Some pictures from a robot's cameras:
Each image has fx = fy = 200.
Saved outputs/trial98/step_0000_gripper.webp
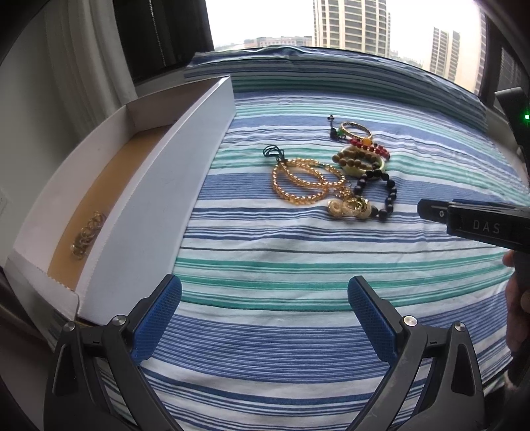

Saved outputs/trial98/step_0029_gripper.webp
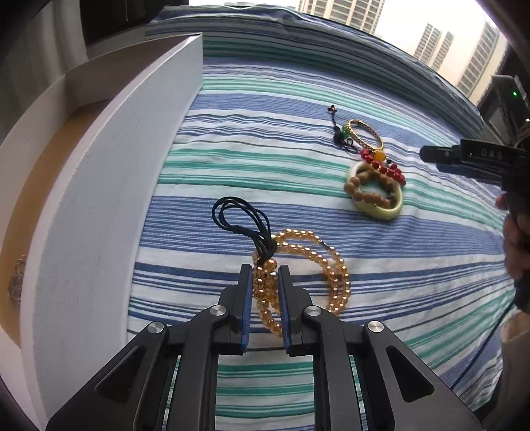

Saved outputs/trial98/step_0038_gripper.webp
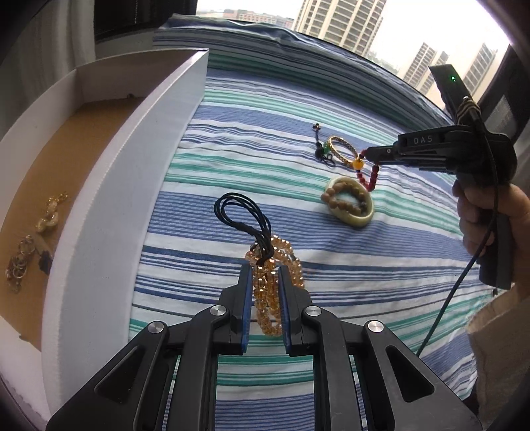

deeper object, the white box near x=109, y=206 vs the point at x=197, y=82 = the point at x=197, y=82
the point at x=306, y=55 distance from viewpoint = 0.393 meters
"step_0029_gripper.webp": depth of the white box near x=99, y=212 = 0.095 meters
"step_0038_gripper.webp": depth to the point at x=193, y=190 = 0.216 meters
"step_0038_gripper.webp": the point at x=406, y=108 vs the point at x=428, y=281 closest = the point at x=428, y=281
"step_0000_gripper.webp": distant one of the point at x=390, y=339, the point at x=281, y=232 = the point at x=281, y=232
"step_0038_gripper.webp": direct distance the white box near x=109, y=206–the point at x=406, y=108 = 0.749 meters
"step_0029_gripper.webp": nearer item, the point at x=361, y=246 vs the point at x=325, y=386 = the point at x=325, y=386
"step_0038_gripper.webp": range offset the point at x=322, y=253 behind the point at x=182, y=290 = 0.047 meters
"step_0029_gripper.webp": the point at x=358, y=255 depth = 0.171 meters
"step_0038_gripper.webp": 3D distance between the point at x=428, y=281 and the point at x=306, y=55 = 0.555 meters
